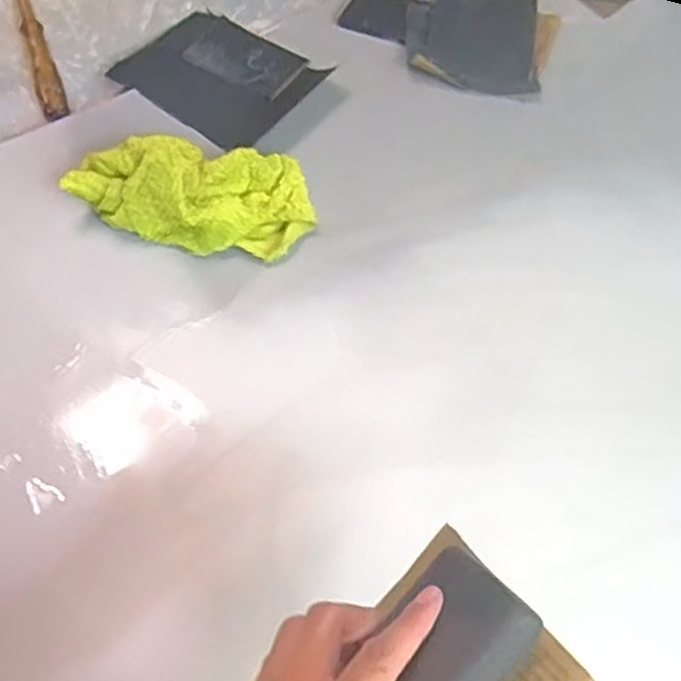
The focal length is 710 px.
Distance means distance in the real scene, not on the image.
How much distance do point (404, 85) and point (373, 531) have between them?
1.406 feet

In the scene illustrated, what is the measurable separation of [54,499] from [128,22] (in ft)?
1.62

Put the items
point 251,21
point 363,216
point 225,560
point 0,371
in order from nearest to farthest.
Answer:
1. point 225,560
2. point 0,371
3. point 363,216
4. point 251,21

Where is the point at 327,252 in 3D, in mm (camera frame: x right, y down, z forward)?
(-12, -79, 642)

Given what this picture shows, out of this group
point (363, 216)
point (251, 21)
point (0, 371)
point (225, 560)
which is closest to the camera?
point (225, 560)

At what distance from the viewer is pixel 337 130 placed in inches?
26.75

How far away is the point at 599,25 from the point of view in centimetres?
75.9

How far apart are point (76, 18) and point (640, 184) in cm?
58.7

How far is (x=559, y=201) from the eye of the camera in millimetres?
697

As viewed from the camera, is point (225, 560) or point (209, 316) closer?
point (225, 560)

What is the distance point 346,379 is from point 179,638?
242 millimetres

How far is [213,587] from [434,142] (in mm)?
456

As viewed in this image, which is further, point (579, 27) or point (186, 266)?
point (579, 27)

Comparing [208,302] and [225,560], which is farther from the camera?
[208,302]

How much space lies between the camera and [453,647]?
1.150 feet

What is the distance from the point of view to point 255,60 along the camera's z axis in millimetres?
710

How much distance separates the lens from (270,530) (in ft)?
1.79

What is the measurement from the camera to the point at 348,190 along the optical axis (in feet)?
2.17

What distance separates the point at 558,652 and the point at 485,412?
28.8cm

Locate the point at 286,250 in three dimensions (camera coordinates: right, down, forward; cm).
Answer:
(-4.8, -7.9, 62.9)

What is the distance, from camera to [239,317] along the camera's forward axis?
0.61 metres

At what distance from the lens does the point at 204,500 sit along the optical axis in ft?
1.81

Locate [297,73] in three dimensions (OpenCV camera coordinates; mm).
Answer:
(-43, -261, 705)
